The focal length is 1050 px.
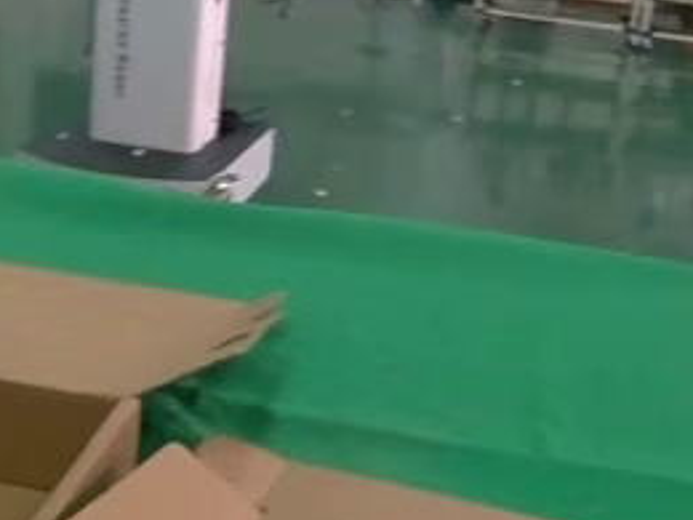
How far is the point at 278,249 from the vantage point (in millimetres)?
767

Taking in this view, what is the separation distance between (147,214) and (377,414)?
0.317 m

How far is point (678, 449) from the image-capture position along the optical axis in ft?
1.836

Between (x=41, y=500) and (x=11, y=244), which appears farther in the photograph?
(x=11, y=244)

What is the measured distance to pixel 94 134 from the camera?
267.3 centimetres

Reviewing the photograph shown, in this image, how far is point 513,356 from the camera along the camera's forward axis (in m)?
0.646

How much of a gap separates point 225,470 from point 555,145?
3.658 metres

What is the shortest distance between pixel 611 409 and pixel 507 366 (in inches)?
2.63

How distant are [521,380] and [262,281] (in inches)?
7.61

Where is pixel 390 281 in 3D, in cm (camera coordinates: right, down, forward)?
(3.0, 1.3, 73.1)

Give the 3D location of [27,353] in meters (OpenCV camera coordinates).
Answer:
(-0.159, 0.046, 0.523)

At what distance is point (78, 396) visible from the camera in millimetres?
463

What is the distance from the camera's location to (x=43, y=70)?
173.94 inches

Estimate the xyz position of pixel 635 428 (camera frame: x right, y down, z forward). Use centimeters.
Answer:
(15.5, 8.9, 57.6)

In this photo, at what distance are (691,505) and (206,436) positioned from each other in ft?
0.767

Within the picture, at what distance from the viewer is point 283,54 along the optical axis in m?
4.945

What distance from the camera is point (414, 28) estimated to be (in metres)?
5.785

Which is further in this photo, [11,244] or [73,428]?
[11,244]

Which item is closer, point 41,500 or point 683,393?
point 41,500

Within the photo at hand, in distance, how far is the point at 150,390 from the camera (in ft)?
1.564

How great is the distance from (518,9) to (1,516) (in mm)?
6167
